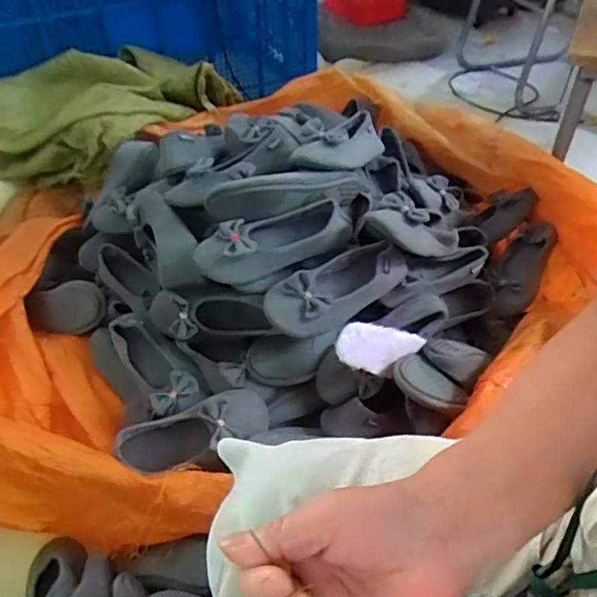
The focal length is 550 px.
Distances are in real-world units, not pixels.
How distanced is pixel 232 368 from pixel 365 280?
0.25 meters

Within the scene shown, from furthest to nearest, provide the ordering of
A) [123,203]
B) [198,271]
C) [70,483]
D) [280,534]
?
[123,203]
[198,271]
[70,483]
[280,534]

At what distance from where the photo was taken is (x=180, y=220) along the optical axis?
2.961 ft

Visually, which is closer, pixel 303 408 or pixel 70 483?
pixel 70 483

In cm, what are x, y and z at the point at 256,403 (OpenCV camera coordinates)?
(-6.1, 15.5, 81.1)

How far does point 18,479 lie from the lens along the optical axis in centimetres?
77.8

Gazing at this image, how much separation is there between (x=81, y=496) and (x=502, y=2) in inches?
99.76

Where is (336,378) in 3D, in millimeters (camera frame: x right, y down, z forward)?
(57, 121, 828)

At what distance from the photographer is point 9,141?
160.2 centimetres

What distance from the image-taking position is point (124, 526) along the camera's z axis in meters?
0.73

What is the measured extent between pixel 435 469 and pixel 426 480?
1.0 centimetres

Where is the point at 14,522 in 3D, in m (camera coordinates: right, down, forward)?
(-0.400, 0.315, 0.777)

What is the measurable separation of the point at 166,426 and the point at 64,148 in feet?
2.98

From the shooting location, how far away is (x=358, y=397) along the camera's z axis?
84.1 centimetres

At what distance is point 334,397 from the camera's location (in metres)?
0.85

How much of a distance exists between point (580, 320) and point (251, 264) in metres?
0.51

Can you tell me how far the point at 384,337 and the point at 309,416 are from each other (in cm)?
19.0

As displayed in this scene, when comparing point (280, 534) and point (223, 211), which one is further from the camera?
point (223, 211)

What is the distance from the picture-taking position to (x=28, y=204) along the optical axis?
1.43 m

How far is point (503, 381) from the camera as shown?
0.77 meters

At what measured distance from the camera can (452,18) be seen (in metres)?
2.40

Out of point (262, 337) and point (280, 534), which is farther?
point (262, 337)

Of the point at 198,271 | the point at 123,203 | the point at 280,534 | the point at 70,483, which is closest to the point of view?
the point at 280,534
